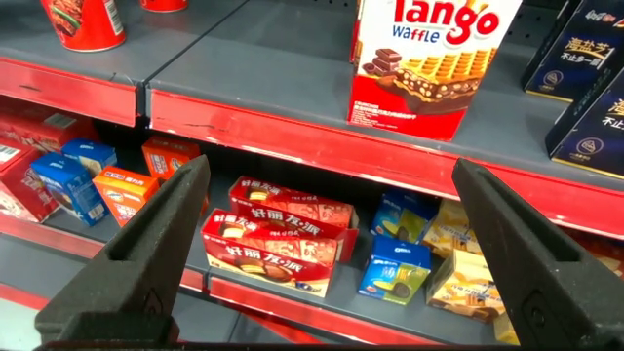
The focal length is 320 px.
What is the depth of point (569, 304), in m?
0.070
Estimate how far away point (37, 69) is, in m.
0.320
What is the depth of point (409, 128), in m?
0.286
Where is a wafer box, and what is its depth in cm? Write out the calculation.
Position in the image: (310, 214)
Endpoints: (236, 182), (356, 237)
Size in pixels = √((356 - 236)² + (237 - 182)²) = 132 px
Real size ≈ 25.9 cm
Distance = focal length · real size / size in pixels = 320 · 25.9 / 132 = 62.8 cm
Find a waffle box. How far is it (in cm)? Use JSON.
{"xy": [430, 39], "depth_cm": 23.0}
